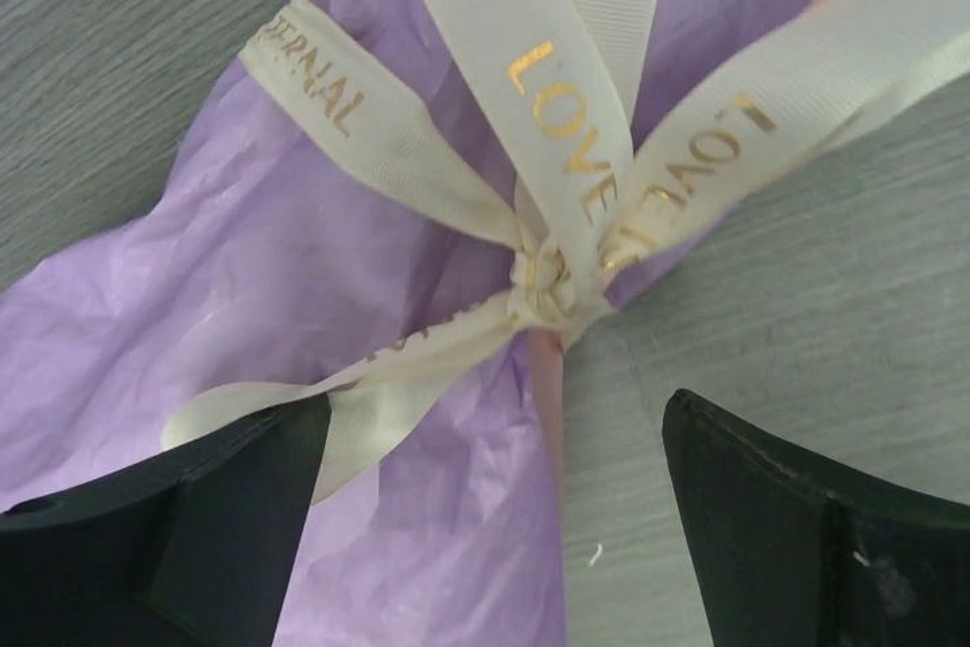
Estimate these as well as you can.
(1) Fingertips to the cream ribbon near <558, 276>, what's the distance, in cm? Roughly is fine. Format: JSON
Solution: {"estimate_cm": 4}
